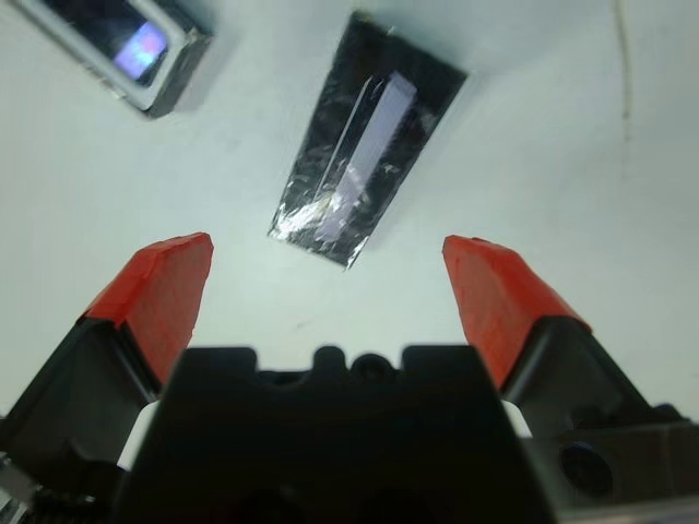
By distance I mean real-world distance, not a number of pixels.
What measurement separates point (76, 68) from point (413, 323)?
273 mm

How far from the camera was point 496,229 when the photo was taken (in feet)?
0.67

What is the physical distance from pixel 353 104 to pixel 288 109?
0.04 meters

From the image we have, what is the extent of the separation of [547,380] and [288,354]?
244 mm

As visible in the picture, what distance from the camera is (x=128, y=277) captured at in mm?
83

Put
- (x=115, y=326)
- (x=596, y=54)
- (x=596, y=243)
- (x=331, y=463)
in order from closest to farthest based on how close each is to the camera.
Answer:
(x=331, y=463) → (x=115, y=326) → (x=596, y=54) → (x=596, y=243)

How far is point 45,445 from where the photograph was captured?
0.184 ft

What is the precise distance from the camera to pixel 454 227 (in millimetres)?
206

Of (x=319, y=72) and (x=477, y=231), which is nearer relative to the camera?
(x=319, y=72)

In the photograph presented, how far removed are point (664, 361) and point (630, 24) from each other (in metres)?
0.24

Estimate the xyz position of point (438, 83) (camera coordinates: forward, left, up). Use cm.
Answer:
(14.2, -4.8, 8.3)

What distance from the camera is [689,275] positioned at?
0.20 m

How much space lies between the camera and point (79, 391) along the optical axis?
0.215 feet

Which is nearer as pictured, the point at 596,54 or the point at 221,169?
the point at 596,54

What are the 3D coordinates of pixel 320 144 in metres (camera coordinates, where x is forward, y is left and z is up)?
(0.164, 0.004, 0.065)

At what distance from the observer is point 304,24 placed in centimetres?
15.7

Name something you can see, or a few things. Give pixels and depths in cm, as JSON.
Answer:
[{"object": "lid", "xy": [368, 153], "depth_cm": 16.3}, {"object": "box", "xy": [115, 51], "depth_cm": 15.5}]

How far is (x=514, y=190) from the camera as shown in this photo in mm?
188
